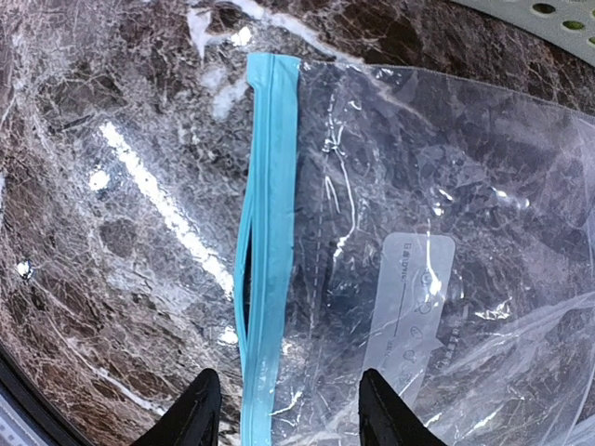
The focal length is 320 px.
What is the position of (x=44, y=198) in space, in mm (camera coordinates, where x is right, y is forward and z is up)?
(-105, 109, 11)

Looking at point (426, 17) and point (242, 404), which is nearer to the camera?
point (426, 17)

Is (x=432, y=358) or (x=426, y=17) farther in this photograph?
(x=432, y=358)

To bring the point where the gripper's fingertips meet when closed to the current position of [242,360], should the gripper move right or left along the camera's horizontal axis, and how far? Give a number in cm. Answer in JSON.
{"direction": "left", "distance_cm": 1.9}

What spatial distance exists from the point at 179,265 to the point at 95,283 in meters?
0.04

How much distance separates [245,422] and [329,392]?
0.04 metres

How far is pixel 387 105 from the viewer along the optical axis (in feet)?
0.32

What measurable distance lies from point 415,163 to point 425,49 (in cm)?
4.1

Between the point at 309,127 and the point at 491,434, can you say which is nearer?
the point at 309,127

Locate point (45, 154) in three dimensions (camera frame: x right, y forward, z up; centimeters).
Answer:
(-10.3, 10.5, 2.9)

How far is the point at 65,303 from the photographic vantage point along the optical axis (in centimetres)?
11.8

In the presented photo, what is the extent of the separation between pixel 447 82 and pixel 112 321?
160 mm

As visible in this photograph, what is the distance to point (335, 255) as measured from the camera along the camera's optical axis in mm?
107

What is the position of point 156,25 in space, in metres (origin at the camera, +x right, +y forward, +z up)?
(-0.048, 0.094, 0.072)

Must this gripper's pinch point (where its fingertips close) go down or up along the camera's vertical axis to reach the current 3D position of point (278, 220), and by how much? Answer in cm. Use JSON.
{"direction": "up", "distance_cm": 5.3}

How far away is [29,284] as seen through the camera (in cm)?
11.8

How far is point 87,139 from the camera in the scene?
0.338 ft

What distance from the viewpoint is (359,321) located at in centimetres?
11.1

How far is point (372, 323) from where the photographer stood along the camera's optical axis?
0.365ft

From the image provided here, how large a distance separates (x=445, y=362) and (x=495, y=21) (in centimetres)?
13.8

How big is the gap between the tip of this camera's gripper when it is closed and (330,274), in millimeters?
40

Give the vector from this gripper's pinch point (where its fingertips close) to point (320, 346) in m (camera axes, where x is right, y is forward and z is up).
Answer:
(0.012, 0.021, 0.006)

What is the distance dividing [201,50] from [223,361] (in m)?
0.12

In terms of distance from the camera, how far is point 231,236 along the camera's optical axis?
4.23 inches

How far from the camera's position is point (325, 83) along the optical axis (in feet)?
0.31
